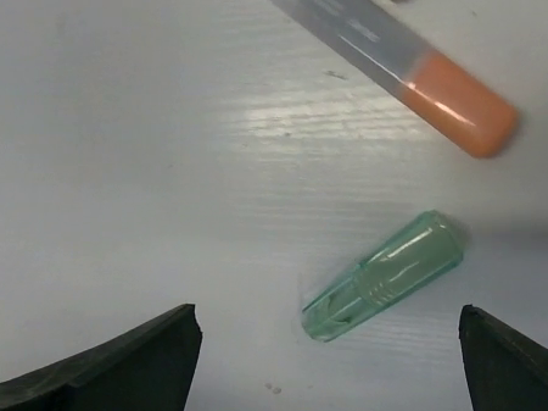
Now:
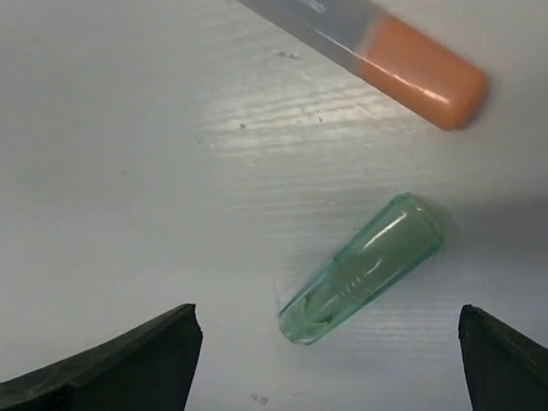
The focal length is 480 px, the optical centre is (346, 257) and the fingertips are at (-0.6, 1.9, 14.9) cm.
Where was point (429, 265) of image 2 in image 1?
[447, 278]
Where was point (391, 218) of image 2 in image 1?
[417, 232]
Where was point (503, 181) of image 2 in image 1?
[523, 207]
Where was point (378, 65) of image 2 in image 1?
[421, 93]
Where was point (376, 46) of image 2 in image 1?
[421, 77]
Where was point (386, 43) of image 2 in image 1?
[430, 75]
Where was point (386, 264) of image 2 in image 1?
[408, 273]
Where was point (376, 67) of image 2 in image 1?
[420, 95]
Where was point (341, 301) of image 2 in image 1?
[362, 304]
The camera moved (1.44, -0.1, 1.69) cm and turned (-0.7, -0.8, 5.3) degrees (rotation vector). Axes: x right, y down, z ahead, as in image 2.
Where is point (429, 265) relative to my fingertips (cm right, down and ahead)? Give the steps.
Match in image 1: (447, 278)
Lens distortion: small
Corrected for the turn = (447, 278) rotated by (0.7, 0.8, -5.3) degrees = (455, 262)
Shift in x = 455 - 429 = 26 px
Pixels from centre = 455 - 346 = 109 px
Depth = (focal length * move right - pixels from centre * move ahead) / shift = (480 * 1.44 - 109 * 1.69) / 26 = (691.2 - 184.21) / 26 = 506.99 / 26 = 19.5 cm
Right of the camera = (x - centre x) * depth / focal length = (429 - 346) * 19.5 / 480 = 3.4 cm
Down from the camera = (y - centre y) * depth / focal length = (265 - 257) * 19.5 / 480 = 0.3 cm
Offset = (right, down, depth) - fingertips = (3.4, 0.3, 19.5) - (-0.6, 1.9, 14.9) = (4.0, -1.6, 4.6) cm
Would the fingertips close on that exact spot? no
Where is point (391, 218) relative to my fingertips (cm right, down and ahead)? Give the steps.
Match in image 1: (417, 232)
Lens distortion: small
Corrected for the turn = (417, 232) rotated by (0.7, 0.8, -5.3) degrees = (421, 219)
Shift in x = 421 - 391 = 30 px
Pixels from centre = 421 - 346 = 75 px
Depth = (focal length * move right - pixels from centre * move ahead) / shift = (480 * 1.44 - 75 * 1.69) / 30 = (691.2 - 126.75) / 30 = 564.45 / 30 = 18.8 cm
Right of the camera = (x - centre x) * depth / focal length = (391 - 346) * 18.8 / 480 = 1.8 cm
Down from the camera = (y - centre y) * depth / focal length = (218 - 257) * 18.8 / 480 = -1.5 cm
Offset = (right, down, depth) - fingertips = (1.8, -1.5, 18.8) - (-0.6, 1.9, 14.9) = (2.4, -3.4, 3.9) cm
Would the fingertips close on that exact spot? no
